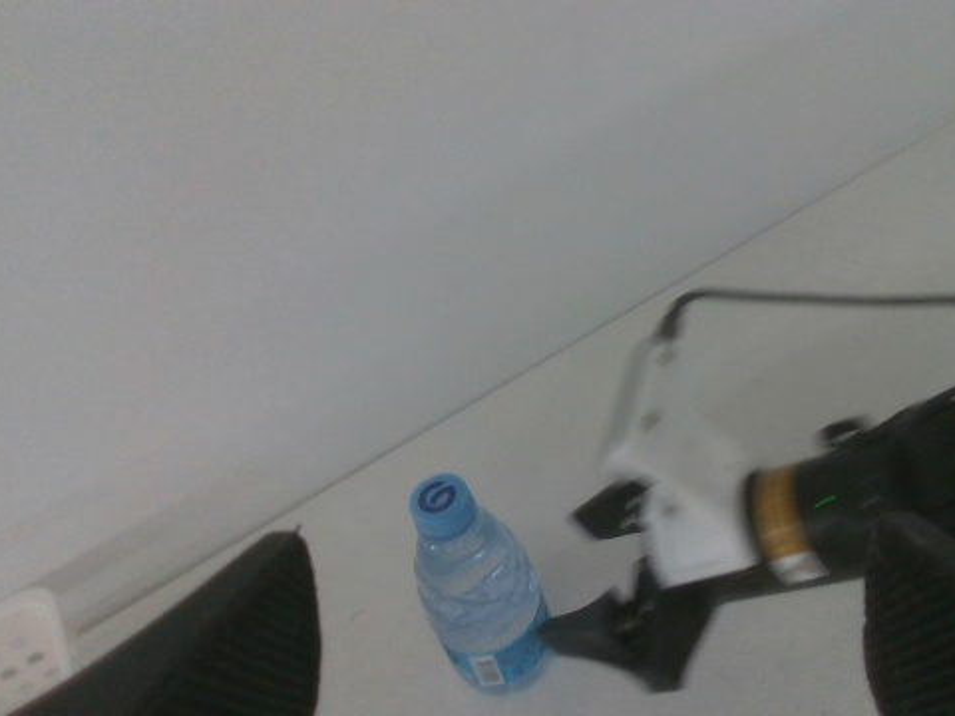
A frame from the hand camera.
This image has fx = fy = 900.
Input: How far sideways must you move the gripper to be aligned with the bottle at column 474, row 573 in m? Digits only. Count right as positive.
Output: -0.049
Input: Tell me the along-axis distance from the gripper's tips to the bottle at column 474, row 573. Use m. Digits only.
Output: 0.300
